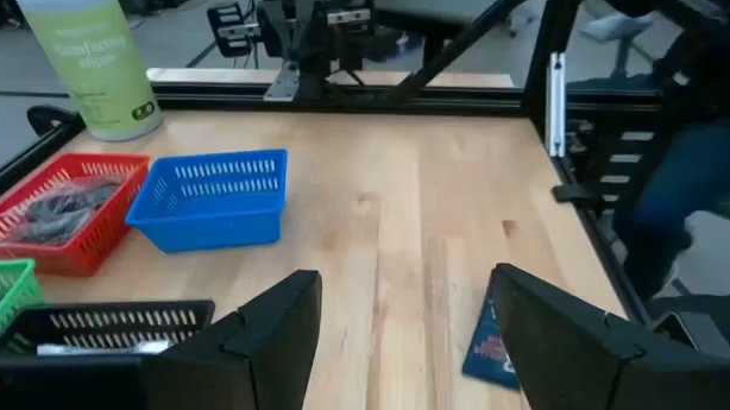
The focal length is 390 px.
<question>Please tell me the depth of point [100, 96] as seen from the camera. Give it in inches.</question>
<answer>That's 21.6 inches.</answer>
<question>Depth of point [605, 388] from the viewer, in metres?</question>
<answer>The depth is 0.061 metres.</answer>
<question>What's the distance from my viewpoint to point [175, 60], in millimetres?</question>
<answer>I'd say 3086 millimetres.</answer>
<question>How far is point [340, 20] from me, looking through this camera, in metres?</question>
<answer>It's 0.440 metres away.</answer>
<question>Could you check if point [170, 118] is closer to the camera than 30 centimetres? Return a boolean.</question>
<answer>False</answer>
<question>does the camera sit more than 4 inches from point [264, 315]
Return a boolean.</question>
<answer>False</answer>
